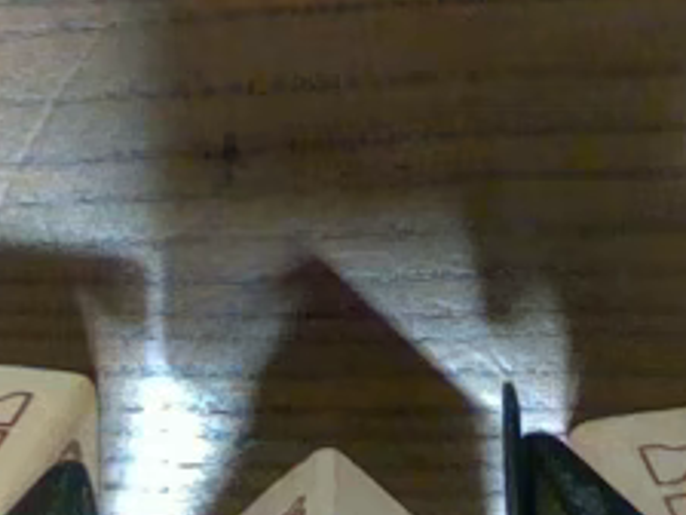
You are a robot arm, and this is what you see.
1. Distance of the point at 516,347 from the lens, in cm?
It's about 11.5 cm away.
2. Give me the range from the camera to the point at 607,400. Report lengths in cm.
Depth: 11.7 cm.
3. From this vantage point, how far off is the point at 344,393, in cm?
Approximately 11.8 cm.
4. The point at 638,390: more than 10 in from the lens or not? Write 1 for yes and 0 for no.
0
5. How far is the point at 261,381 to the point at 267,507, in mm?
I'd say 14 mm.
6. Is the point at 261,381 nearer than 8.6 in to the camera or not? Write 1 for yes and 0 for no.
1
